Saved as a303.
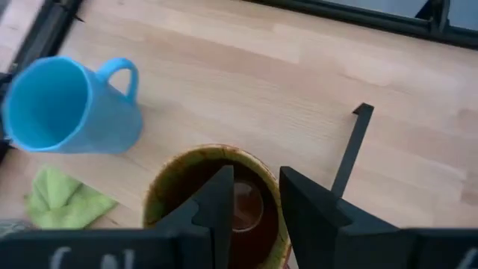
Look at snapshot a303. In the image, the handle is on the left.
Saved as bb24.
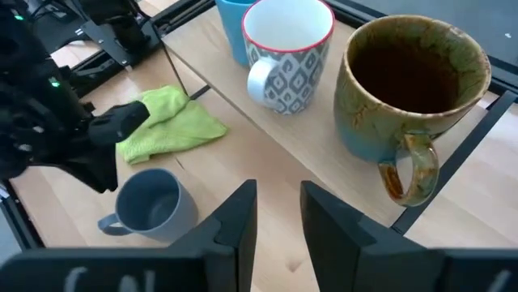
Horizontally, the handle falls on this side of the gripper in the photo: right
